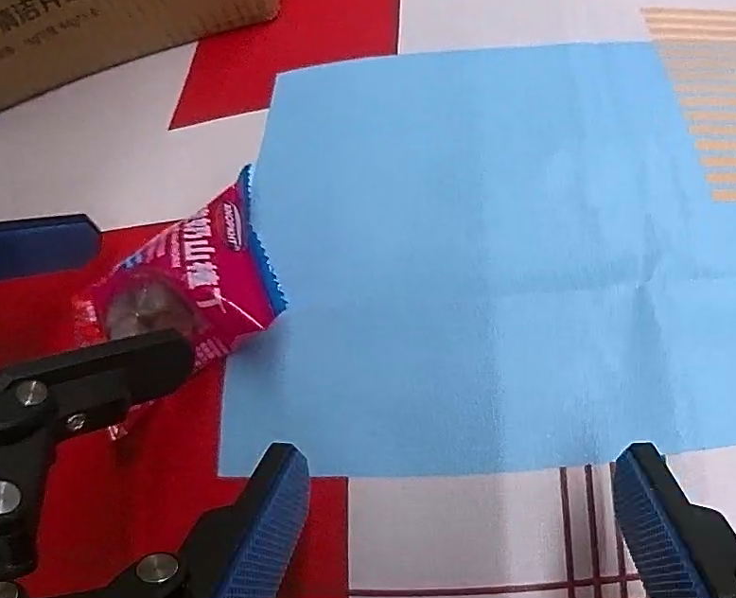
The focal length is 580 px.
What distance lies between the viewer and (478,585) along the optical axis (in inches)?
5.03

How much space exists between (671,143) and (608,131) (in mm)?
22

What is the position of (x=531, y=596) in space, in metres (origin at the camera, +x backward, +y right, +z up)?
(-0.124, 0.037, -0.072)

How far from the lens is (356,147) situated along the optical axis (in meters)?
0.20

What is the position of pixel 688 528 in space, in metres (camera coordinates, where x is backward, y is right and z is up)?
(-0.075, 0.048, -0.036)

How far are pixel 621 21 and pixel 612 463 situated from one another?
0.17m

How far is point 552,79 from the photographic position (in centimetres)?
19.2

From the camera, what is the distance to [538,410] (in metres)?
0.14

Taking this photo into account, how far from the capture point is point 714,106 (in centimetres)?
17.2

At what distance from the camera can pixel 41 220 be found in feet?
0.53

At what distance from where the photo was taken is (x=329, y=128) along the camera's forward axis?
8.02 inches

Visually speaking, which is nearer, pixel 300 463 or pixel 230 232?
pixel 300 463

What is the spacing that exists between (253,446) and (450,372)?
58mm

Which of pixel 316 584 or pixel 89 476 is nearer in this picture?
pixel 316 584

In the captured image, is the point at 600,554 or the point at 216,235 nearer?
the point at 600,554

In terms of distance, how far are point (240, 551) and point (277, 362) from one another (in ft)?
0.28

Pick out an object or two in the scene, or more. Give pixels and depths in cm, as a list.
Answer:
- patchwork tablecloth (595, 229): 16.2 cm

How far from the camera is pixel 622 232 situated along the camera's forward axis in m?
0.16
